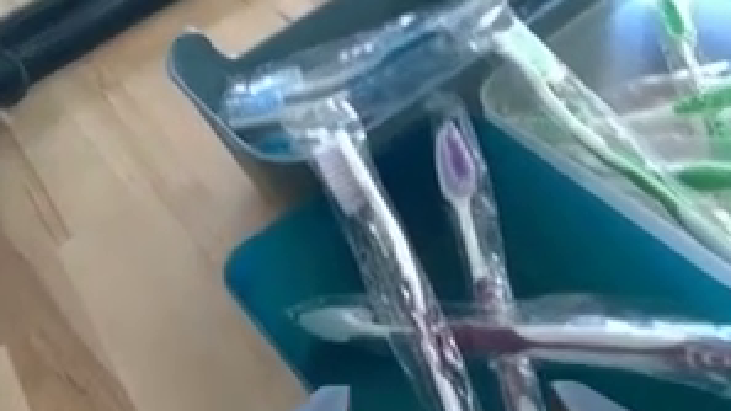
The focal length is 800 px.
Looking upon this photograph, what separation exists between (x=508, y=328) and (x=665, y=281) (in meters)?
0.056

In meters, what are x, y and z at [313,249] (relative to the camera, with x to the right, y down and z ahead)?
(-0.021, 0.019, 0.333)

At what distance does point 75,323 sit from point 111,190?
0.096 metres

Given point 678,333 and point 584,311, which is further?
point 584,311

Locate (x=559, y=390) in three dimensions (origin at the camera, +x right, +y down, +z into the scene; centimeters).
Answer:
(2.5, 2.4, 10.1)

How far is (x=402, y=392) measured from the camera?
1.066 feet

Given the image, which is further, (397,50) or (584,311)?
(397,50)

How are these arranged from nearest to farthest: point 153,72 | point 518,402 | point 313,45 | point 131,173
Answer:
point 518,402 < point 313,45 < point 131,173 < point 153,72

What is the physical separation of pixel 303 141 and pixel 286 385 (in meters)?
0.110

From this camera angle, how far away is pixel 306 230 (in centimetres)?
32.8

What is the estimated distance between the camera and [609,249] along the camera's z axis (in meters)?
0.285

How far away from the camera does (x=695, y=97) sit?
0.331m

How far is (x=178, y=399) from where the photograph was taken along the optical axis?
1.171ft

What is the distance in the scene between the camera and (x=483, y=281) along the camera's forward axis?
30.0 centimetres

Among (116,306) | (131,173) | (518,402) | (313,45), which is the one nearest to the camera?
(518,402)

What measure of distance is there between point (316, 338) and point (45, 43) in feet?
1.178

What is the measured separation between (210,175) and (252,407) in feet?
0.525

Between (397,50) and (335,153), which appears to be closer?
(335,153)

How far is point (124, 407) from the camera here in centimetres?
36.3

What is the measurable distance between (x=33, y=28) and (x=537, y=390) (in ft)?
1.614

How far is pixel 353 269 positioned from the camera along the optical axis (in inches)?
13.38

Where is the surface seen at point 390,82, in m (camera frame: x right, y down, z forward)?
(0.013, -0.063, 0.421)

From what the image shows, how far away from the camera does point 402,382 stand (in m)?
0.329
